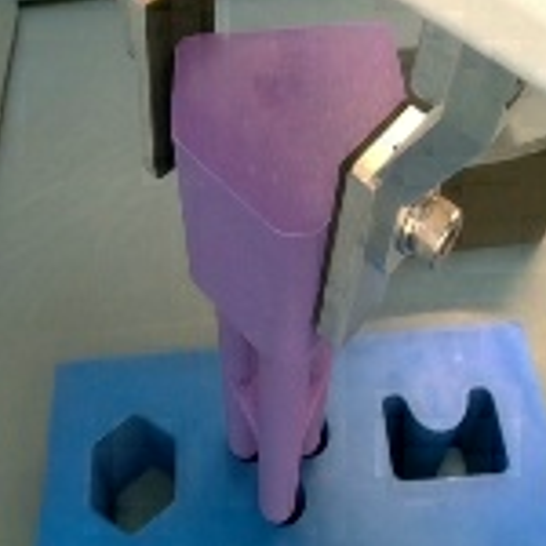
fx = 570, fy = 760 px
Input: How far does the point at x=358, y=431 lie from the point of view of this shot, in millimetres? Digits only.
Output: 256
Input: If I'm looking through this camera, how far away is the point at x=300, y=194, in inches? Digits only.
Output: 5.2
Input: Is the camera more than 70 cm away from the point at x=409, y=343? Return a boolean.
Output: false
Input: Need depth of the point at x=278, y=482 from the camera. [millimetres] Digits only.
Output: 216
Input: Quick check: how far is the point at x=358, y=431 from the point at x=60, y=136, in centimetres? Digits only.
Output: 28.3
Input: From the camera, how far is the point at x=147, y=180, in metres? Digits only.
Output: 0.394
